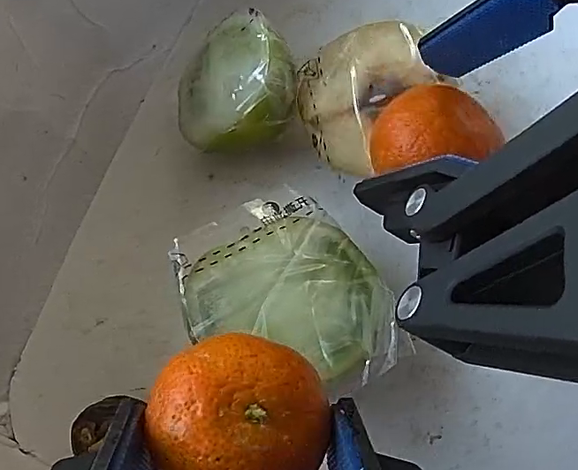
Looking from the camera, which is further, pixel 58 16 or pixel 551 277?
pixel 58 16

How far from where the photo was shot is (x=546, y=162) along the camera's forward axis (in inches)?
3.32

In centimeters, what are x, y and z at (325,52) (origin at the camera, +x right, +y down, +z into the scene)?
(1.5, -7.1, 20.3)

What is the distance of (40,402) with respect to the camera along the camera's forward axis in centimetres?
19.5

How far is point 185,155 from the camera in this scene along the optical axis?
0.777 feet

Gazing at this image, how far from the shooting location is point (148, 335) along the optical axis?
201 mm

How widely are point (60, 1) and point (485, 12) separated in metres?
0.162

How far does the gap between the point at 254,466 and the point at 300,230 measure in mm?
87

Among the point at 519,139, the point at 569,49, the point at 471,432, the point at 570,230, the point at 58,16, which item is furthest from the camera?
the point at 569,49

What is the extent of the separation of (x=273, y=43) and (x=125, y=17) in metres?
0.080

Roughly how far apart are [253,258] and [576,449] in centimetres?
12.8

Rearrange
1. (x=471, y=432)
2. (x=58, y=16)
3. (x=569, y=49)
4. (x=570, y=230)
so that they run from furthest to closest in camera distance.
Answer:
(x=569, y=49) → (x=58, y=16) → (x=471, y=432) → (x=570, y=230)

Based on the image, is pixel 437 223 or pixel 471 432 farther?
pixel 471 432

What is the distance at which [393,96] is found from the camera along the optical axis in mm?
189

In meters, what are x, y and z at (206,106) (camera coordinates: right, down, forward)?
(-0.032, -0.051, 0.208)

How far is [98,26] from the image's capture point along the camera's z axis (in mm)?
219

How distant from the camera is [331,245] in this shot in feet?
0.552

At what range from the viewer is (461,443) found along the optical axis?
165 millimetres

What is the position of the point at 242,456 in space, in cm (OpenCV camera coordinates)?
(-0.8, 4.1, 9.5)

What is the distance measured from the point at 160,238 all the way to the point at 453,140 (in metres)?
0.124

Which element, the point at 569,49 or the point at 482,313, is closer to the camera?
the point at 482,313

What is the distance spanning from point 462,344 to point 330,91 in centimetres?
12.7

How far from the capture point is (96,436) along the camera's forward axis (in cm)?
16.3
